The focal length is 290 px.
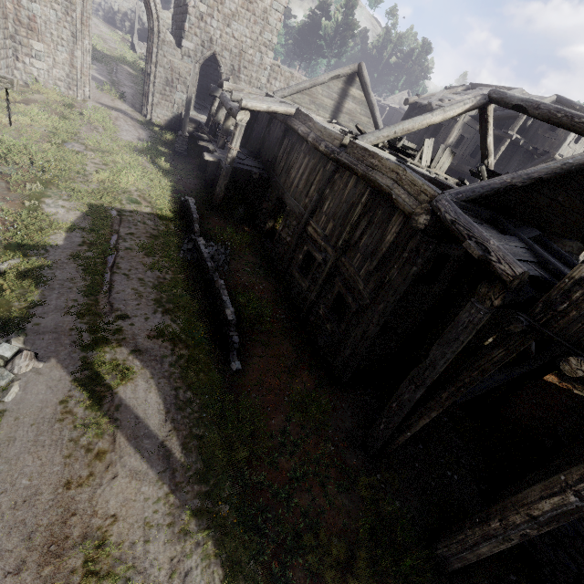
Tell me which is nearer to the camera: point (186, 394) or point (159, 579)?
point (159, 579)

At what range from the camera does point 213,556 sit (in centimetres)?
494

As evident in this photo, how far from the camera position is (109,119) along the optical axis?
17.8 m

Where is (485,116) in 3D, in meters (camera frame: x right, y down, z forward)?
(7.30, -6.61, 10.99)

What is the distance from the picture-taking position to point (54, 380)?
5.98 m

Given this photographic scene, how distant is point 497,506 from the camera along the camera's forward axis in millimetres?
5500

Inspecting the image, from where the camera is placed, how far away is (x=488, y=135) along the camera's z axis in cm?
1158

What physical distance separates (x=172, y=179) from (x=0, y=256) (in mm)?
9078

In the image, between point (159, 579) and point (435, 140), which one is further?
point (435, 140)

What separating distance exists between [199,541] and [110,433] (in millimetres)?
2547

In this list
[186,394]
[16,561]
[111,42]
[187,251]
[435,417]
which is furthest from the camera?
[111,42]

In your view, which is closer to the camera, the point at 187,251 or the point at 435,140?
the point at 187,251

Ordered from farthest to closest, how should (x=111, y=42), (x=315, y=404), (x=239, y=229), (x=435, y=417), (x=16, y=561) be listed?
(x=111, y=42) > (x=239, y=229) > (x=435, y=417) > (x=315, y=404) > (x=16, y=561)

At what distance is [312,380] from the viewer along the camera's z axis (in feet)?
29.1

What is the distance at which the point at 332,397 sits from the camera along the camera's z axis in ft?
28.5

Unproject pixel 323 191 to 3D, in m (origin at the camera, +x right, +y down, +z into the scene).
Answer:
(1.12, -3.59, 10.41)

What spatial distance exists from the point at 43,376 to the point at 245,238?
9209 mm

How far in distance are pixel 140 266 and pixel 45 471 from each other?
19.8 ft

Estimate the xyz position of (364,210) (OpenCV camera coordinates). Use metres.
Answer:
(2.13, -2.40, 8.58)

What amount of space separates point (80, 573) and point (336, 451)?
525cm

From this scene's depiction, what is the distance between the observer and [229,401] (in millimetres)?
6992

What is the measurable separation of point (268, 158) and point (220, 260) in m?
6.56

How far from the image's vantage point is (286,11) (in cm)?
5534
